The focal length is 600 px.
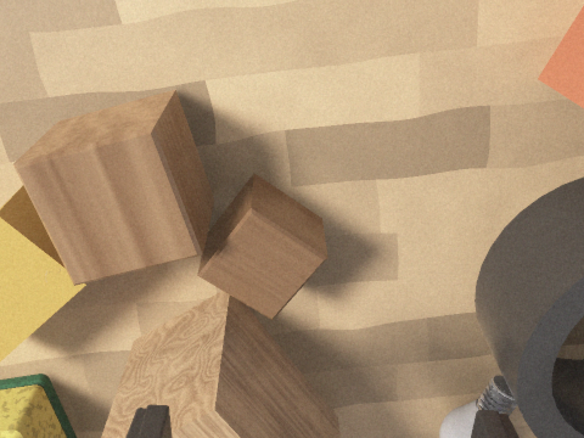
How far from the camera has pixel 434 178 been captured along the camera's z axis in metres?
0.220

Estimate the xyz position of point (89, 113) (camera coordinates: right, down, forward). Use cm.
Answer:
(-6.8, -3.5, 20.3)

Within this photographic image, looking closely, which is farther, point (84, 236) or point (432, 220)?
point (432, 220)

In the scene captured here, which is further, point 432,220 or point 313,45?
point 432,220

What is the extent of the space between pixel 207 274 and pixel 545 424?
0.128m

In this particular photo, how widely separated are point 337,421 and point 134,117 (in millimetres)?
163

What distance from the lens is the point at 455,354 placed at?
0.256m

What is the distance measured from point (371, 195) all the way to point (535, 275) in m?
0.062

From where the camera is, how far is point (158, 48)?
19.7cm

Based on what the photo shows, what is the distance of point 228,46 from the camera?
19.7cm

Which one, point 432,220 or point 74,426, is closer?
point 432,220

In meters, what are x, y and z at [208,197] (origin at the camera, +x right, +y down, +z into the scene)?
(-0.029, -0.007, 0.211)

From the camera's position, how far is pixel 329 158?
215 mm

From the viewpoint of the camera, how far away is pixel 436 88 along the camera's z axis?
20.5 cm

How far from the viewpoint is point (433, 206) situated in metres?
0.225

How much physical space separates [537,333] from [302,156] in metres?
0.097

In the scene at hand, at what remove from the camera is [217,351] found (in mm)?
205
